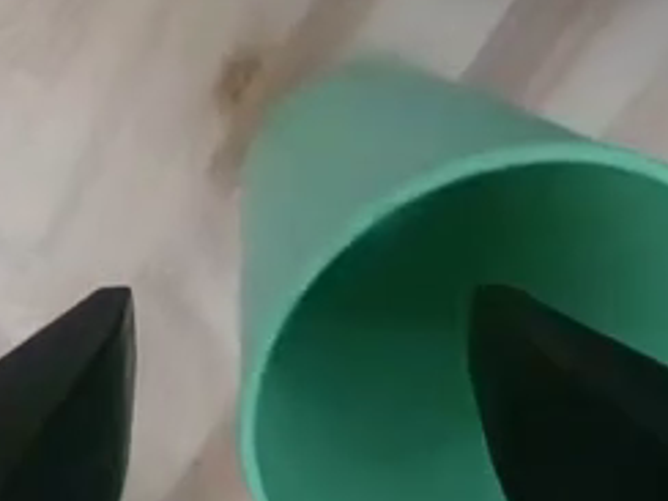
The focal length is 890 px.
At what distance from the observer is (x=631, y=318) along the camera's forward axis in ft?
0.577

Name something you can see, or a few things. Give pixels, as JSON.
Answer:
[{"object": "green cup", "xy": [398, 368]}]

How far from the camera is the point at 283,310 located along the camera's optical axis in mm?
127

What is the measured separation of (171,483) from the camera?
28.8 centimetres

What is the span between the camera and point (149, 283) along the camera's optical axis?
257 millimetres

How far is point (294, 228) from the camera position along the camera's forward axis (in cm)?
14.6

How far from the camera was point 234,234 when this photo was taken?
0.837ft

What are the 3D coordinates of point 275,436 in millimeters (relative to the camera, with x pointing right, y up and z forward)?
(-11, -32, 158)

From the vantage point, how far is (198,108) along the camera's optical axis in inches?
9.36

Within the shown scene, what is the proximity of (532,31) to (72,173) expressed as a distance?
5.23 inches

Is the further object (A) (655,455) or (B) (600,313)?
(B) (600,313)

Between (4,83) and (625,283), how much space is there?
0.517ft

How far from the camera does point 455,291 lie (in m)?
0.239

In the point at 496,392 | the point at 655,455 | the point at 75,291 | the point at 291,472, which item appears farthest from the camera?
the point at 75,291

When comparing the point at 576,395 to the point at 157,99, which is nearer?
the point at 576,395

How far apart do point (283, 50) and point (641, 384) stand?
172mm

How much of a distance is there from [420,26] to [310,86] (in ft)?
0.112

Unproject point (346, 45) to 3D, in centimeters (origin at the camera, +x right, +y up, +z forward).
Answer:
(0.3, 5.6, 23.9)
